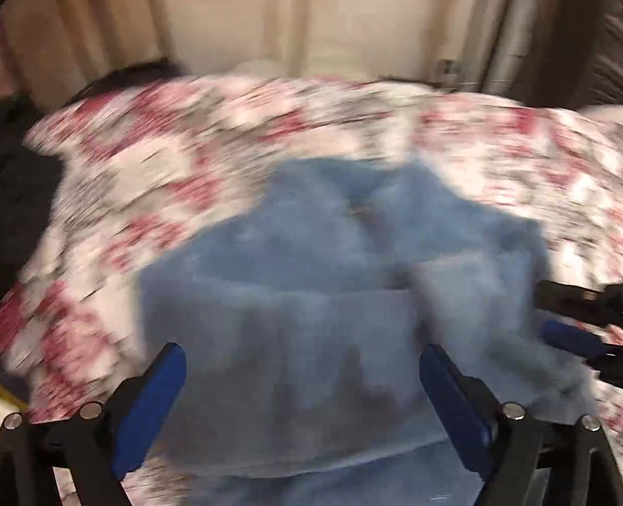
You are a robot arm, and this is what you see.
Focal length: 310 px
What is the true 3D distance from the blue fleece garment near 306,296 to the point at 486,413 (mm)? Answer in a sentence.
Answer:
The segment joining the blue fleece garment near 306,296 and the point at 486,413 has a length of 167 millimetres.
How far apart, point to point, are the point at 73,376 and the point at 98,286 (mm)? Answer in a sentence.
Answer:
As the crow flies, the point at 73,376 to the point at 98,286 is 84 millimetres.
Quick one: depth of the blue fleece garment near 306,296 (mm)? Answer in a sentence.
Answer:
The distance from the camera to the blue fleece garment near 306,296 is 228 millimetres.
